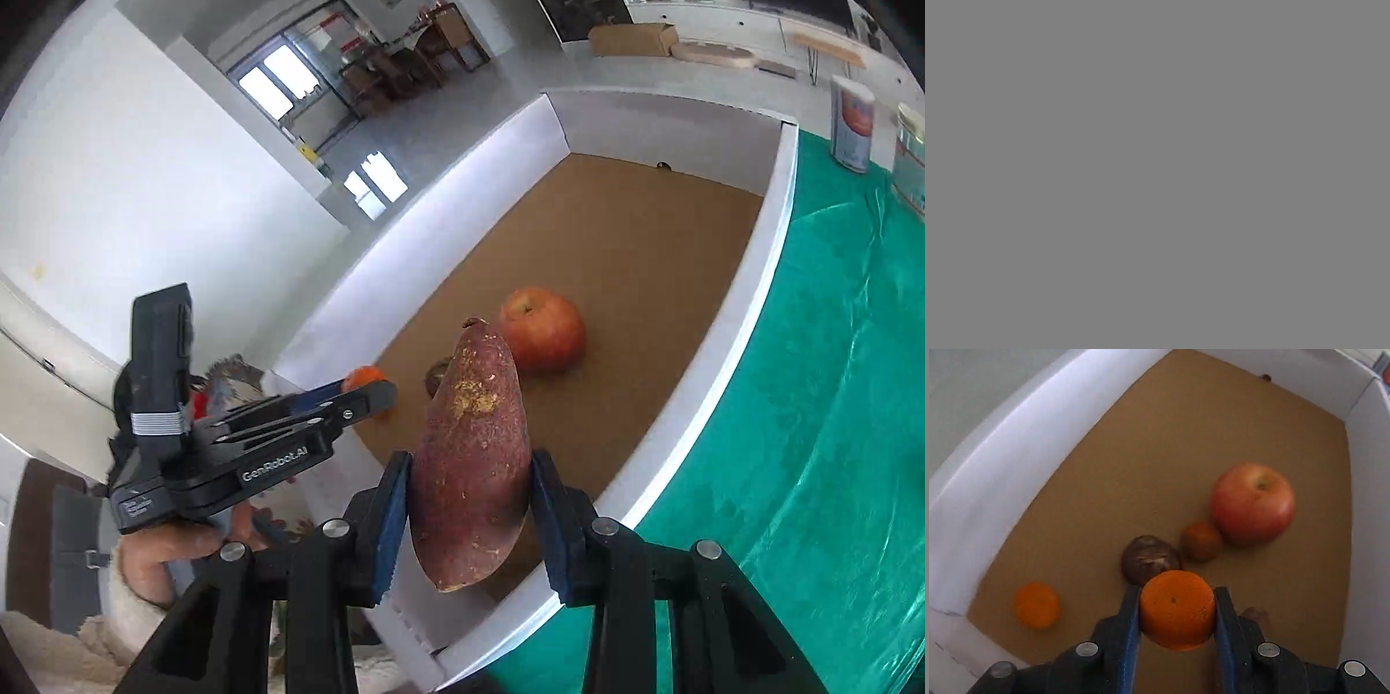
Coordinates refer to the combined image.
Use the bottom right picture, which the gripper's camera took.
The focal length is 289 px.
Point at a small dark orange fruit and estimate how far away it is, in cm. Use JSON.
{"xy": [1201, 540], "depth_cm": 20.8}
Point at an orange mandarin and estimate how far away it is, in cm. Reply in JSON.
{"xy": [1177, 620], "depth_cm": 9.7}
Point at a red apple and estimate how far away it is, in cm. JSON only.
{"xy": [1253, 503], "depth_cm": 19.7}
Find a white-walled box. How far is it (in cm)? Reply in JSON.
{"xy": [992, 492], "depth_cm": 16.5}
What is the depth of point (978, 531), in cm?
16.1
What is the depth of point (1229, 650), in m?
0.079
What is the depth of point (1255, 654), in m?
0.075
